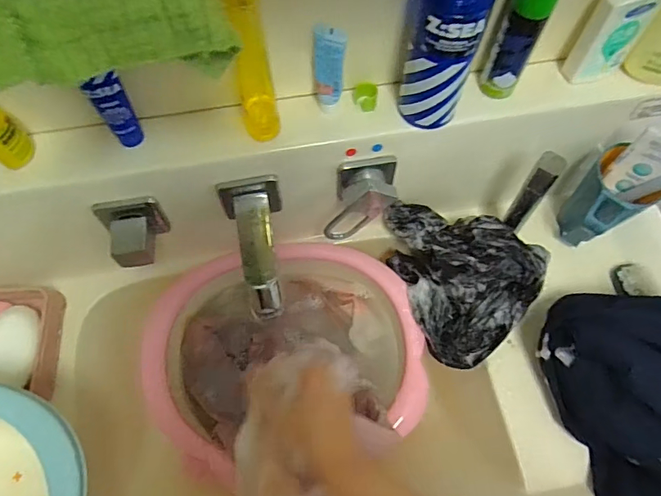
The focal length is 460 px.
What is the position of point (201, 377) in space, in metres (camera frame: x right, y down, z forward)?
(-0.154, 0.155, 0.555)

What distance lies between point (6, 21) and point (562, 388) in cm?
52.1

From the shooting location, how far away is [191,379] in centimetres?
55.3

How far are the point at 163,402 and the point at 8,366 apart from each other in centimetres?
15.7

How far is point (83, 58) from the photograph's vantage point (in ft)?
0.80

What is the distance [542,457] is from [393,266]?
10.09 inches

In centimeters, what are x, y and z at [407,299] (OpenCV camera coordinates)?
(9.0, 6.0, 54.4)

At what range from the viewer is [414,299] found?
53.9 centimetres

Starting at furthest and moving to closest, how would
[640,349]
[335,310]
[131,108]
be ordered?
1. [335,310]
2. [640,349]
3. [131,108]

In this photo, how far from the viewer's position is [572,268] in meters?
0.57

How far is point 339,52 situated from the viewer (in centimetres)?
38.6

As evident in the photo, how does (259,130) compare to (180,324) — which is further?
(180,324)

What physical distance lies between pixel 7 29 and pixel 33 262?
467 millimetres

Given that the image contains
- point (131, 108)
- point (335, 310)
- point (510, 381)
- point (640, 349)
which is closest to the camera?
point (131, 108)

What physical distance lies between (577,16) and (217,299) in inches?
19.46

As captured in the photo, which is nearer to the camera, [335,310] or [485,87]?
[485,87]

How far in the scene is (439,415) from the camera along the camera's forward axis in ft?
1.98

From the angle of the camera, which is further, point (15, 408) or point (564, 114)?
point (564, 114)

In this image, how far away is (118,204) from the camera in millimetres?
456

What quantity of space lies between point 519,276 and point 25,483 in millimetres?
541

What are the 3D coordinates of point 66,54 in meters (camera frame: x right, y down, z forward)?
(-0.137, -0.100, 0.241)

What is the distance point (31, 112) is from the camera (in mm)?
413

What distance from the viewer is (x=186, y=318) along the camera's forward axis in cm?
57.0
